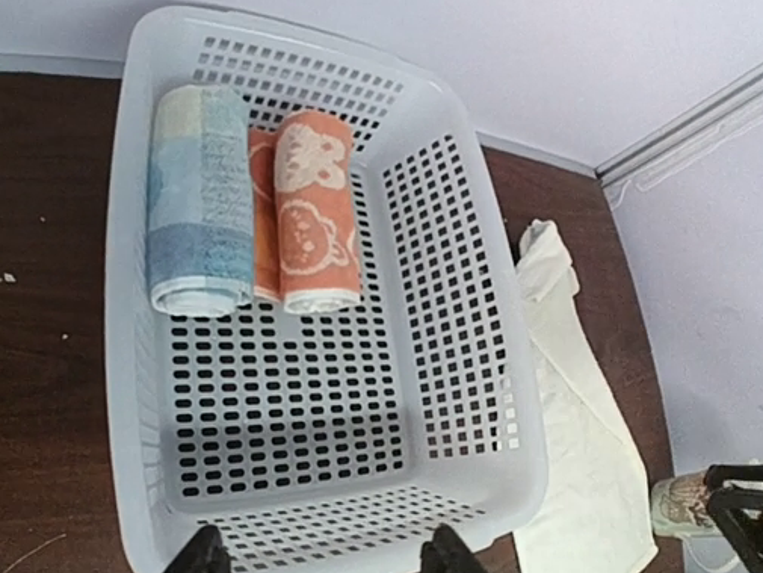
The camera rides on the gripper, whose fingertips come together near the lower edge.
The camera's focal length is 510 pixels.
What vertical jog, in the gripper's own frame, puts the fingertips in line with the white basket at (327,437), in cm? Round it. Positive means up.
-15
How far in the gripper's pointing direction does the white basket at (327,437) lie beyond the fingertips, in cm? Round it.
21
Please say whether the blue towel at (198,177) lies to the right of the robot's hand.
no
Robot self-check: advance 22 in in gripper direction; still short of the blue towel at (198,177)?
no
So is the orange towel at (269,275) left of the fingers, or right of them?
left
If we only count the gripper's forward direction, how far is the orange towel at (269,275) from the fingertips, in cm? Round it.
24
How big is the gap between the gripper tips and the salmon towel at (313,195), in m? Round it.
0.26
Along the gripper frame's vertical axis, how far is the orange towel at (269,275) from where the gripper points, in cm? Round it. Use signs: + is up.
-4
